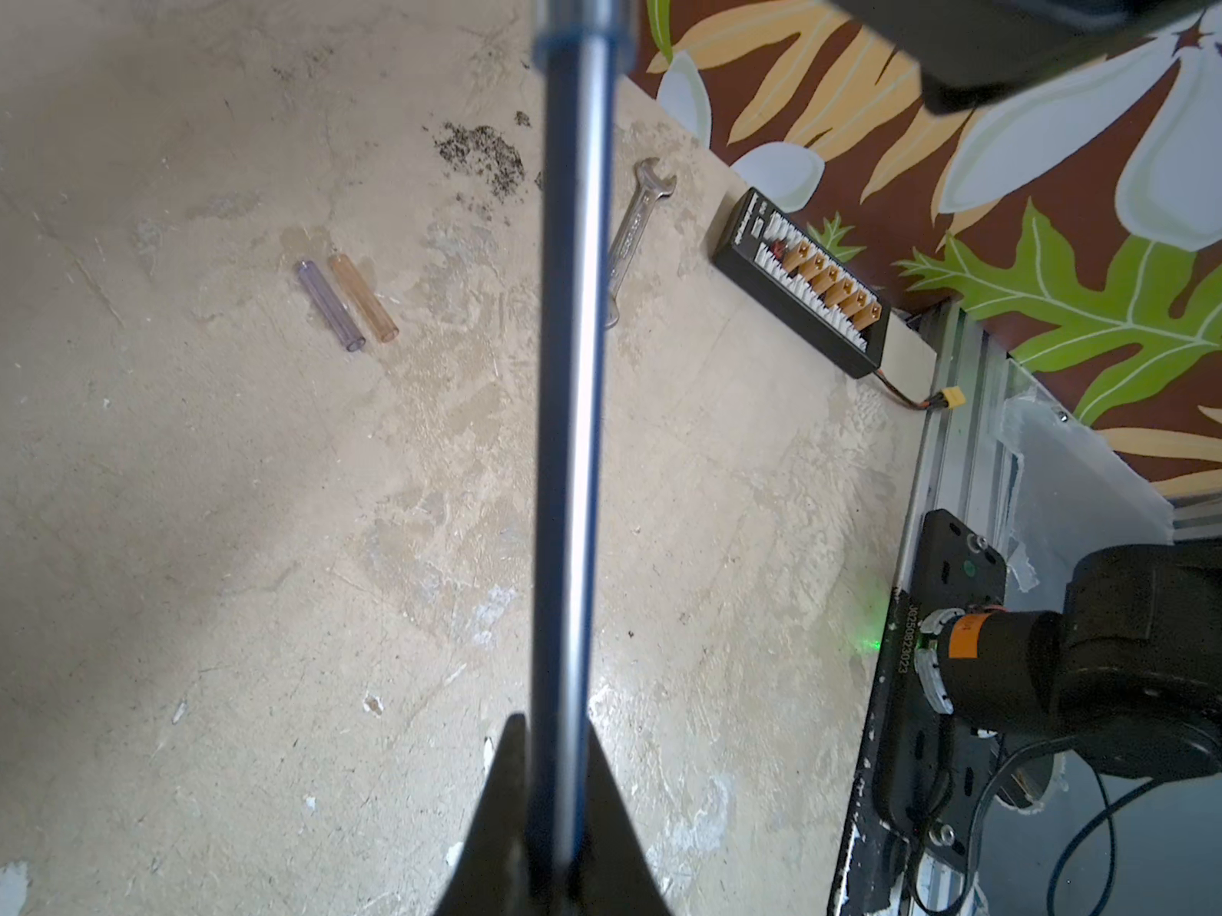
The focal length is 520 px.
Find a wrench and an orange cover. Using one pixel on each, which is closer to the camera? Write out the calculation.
Wrench: pixel (635, 230), depth ≈ 35.1 cm
Orange cover: pixel (364, 300), depth ≈ 26.7 cm
Comparison: 26.7 < 35.1
Closer: orange cover
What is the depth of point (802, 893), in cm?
26.3
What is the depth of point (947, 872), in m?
0.292
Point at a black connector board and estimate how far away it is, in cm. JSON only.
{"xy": [802, 287], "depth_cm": 37.0}
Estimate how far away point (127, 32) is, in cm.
26.8
